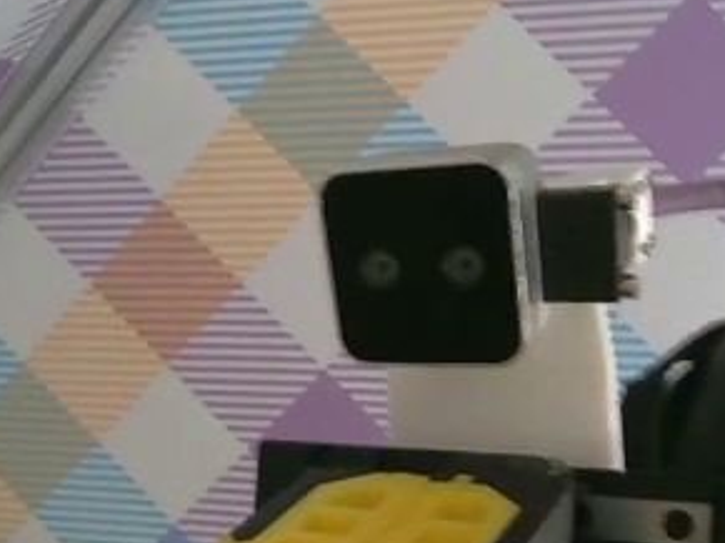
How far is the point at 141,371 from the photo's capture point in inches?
29.57

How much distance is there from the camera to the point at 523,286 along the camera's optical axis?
193mm

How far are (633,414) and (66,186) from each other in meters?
0.583

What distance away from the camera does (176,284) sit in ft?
2.426

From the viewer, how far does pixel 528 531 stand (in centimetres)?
15.2

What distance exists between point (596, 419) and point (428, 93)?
1.640ft

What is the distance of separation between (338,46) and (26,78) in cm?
22.8

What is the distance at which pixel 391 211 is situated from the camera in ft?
0.650

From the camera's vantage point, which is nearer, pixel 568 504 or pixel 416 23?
pixel 568 504

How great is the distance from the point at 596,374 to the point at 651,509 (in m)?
0.030

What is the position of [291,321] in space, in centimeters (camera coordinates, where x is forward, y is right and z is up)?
(71.8, -5.2, -3.8)

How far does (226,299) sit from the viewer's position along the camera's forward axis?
730 millimetres

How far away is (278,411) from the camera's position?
0.725 m

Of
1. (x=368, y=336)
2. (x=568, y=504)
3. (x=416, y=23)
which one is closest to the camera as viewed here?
(x=568, y=504)

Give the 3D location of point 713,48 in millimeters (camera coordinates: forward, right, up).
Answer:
(632, 223, 140)

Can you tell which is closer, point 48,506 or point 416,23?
point 416,23

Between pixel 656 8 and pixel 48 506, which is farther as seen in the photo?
pixel 48 506

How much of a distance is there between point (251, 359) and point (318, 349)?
5.3cm

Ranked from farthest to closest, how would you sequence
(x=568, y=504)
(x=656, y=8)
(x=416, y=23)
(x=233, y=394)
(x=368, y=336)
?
(x=233, y=394) → (x=416, y=23) → (x=656, y=8) → (x=368, y=336) → (x=568, y=504)

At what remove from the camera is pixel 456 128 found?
67.8 centimetres

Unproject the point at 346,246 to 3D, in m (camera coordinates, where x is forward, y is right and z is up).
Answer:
(0.204, -0.003, 0.005)

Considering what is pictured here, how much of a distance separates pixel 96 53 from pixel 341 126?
0.188 meters

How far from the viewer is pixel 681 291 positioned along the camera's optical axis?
0.647 m
